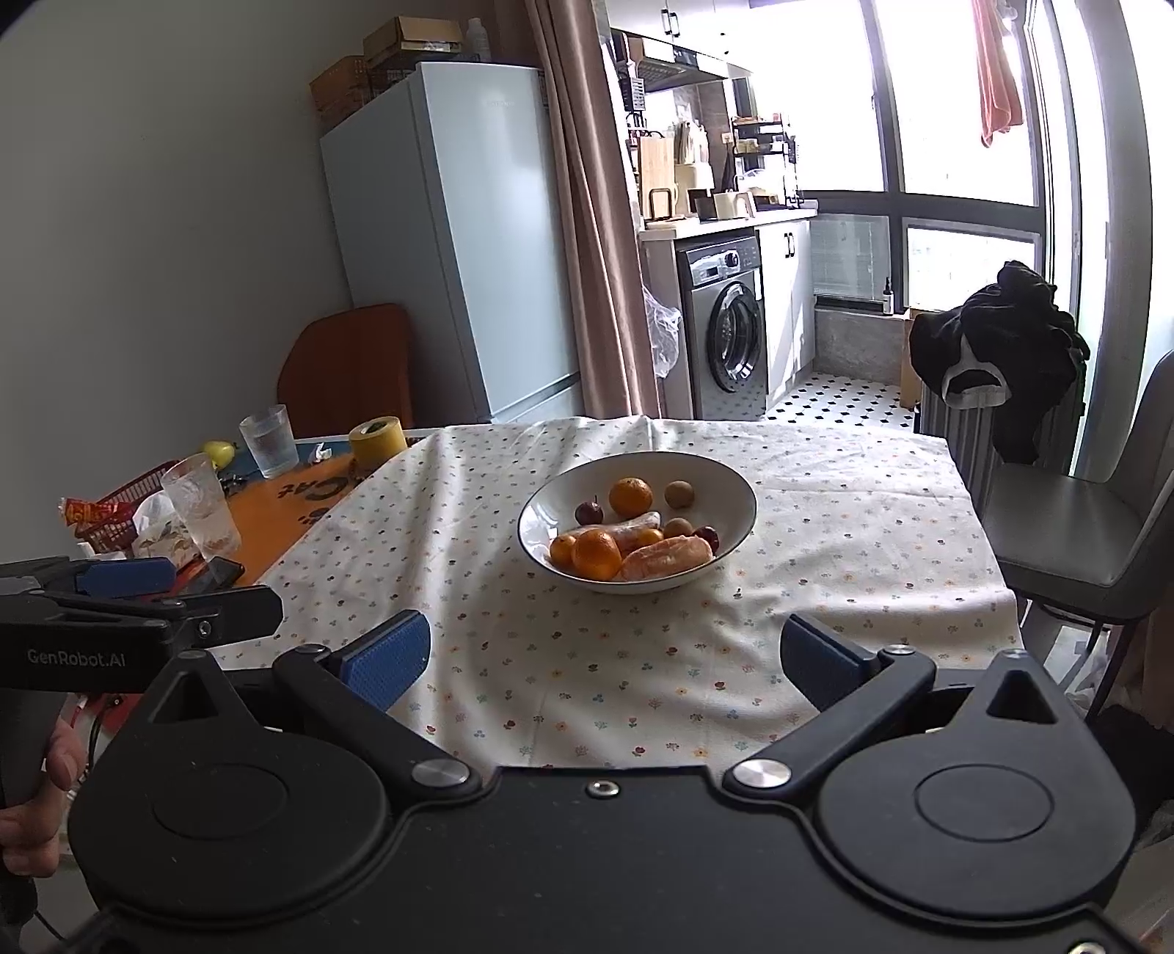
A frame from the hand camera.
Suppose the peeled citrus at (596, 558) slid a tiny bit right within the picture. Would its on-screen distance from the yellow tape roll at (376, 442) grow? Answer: yes
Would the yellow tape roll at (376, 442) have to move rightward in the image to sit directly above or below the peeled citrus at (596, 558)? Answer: yes
